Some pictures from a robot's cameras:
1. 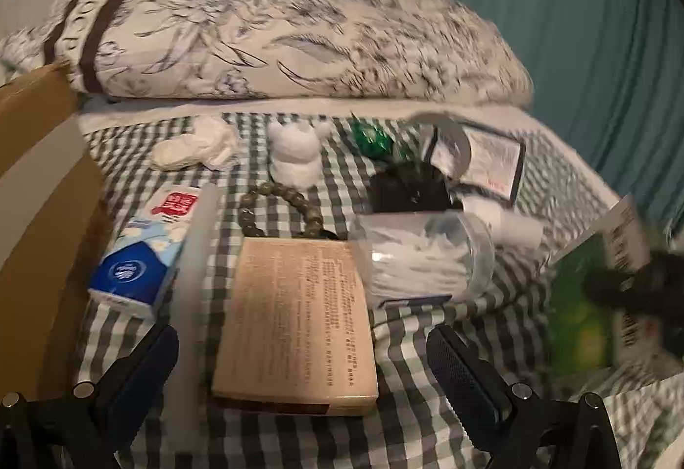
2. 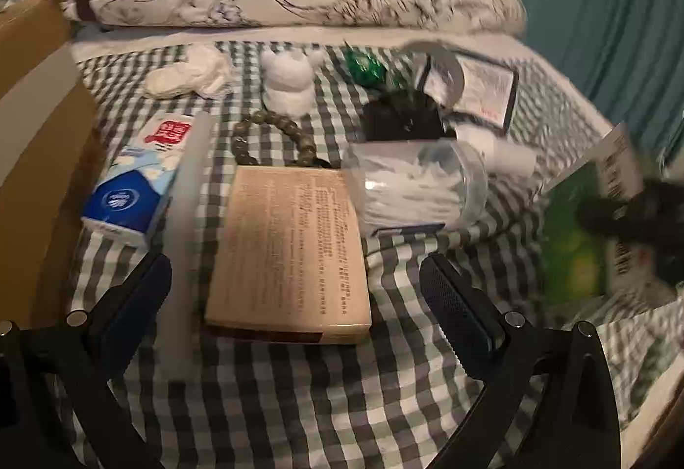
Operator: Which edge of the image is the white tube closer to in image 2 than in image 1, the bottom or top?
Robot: top
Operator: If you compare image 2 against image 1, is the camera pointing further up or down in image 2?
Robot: down
